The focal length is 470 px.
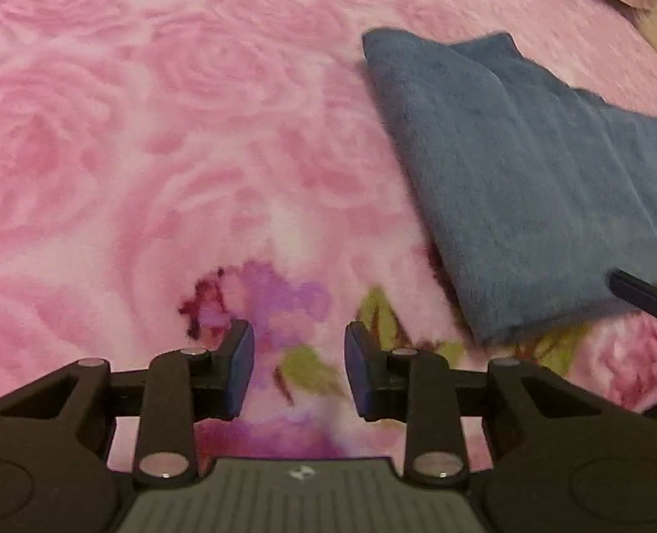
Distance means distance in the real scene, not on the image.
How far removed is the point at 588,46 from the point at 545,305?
0.60m

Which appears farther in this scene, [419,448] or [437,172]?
[437,172]

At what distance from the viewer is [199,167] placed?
0.703ft

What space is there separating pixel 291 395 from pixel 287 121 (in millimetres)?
150

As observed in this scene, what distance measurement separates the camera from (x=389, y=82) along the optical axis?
27.7 cm

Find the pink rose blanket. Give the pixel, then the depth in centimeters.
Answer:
(73,119), 20.1 centimeters

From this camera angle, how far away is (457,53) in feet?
1.07

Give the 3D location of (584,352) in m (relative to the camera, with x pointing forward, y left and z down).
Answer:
(0.245, -0.151, 0.054)

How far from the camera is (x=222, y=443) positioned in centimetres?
16.1

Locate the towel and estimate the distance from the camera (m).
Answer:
(543, 170), 0.305 m

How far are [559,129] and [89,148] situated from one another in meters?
0.34

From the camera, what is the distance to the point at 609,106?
1.226 feet

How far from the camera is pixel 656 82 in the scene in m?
0.68

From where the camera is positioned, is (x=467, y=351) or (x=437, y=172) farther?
(x=437, y=172)

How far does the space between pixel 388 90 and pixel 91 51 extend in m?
0.18

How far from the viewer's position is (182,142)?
21.9cm

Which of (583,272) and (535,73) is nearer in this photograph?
(583,272)

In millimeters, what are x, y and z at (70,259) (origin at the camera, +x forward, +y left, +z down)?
(169, 103, -1)

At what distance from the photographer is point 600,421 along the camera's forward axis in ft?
0.22
